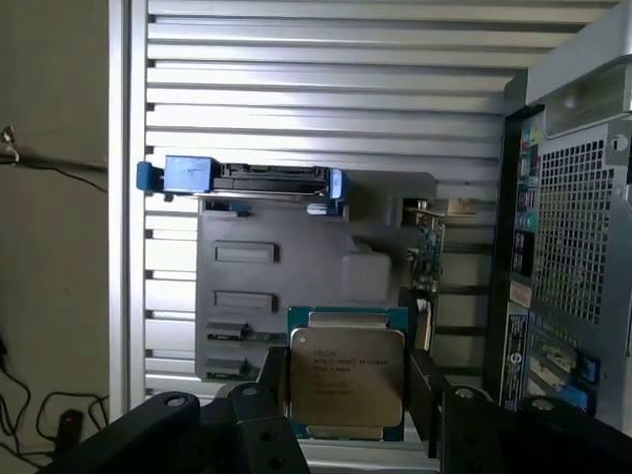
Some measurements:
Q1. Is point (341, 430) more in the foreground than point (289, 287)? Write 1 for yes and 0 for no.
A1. 1

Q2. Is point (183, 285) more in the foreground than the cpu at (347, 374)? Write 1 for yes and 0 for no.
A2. 0

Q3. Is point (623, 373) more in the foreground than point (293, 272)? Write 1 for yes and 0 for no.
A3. 1

